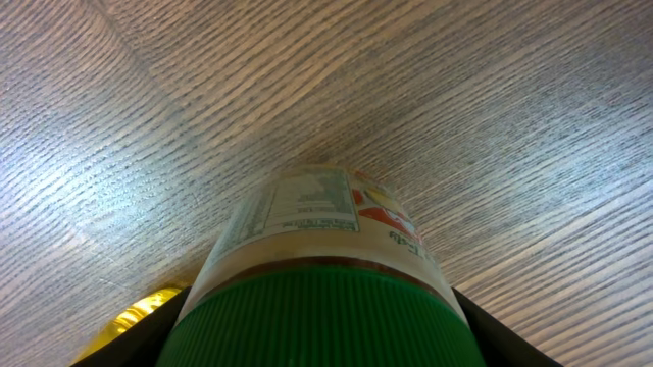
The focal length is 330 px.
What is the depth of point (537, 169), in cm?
15.0
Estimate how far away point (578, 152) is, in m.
0.148
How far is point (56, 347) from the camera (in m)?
0.179
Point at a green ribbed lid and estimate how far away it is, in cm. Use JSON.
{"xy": [330, 315], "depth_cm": 5.7}
